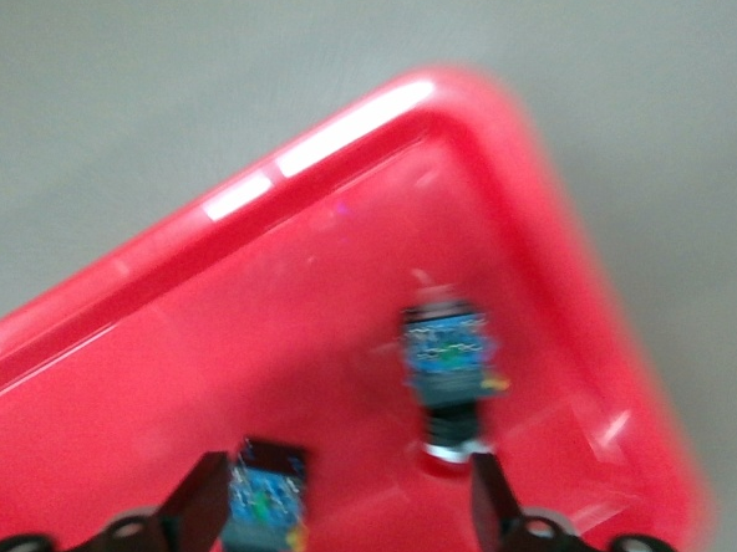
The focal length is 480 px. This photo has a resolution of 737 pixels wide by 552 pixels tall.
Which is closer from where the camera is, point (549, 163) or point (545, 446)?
point (549, 163)

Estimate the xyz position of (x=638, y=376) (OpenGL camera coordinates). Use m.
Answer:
(0.123, -0.046, -0.214)

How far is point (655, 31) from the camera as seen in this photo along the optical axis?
20.8cm

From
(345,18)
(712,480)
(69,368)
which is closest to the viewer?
(345,18)

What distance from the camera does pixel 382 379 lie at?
0.757 feet

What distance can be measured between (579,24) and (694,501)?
0.228m

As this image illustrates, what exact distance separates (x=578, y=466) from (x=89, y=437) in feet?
0.797

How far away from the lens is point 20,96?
8.00 inches

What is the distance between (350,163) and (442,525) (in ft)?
0.615

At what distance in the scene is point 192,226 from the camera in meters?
0.190

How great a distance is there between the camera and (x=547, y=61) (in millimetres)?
208

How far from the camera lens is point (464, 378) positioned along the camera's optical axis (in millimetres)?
201

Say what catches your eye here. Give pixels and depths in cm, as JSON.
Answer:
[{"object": "tray", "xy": [166, 394], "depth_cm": 22.8}]

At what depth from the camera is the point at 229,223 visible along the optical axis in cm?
19.6

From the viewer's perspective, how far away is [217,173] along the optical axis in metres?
0.211

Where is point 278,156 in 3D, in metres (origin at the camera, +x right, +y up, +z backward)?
(-0.035, 0.046, -0.187)

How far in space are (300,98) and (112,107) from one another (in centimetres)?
7.9

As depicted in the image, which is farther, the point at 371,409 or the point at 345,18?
the point at 371,409
